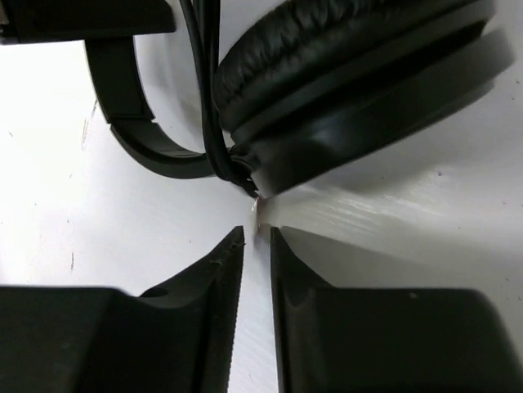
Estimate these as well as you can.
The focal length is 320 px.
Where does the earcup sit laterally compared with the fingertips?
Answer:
1.3 cm to the right
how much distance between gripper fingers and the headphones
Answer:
9.4 cm
